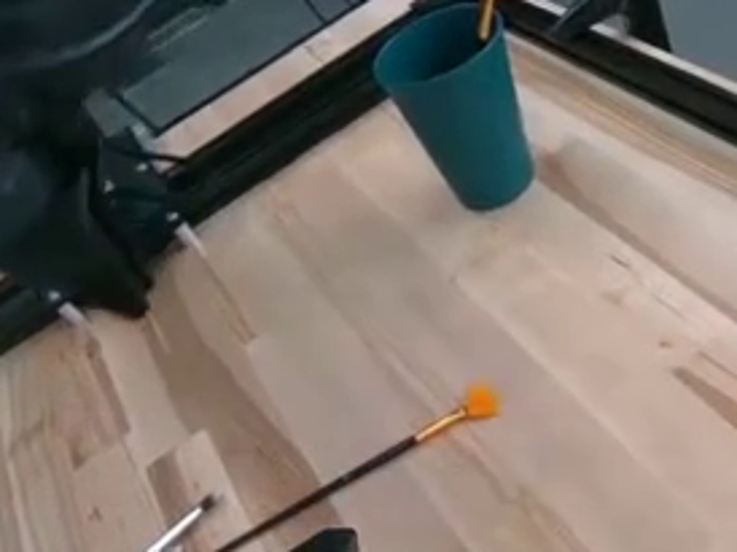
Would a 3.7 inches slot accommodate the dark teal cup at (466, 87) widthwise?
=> Yes
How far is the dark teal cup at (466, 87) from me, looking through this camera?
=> Roughly 19.7 inches
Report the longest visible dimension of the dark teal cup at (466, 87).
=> Roughly 4.9 inches
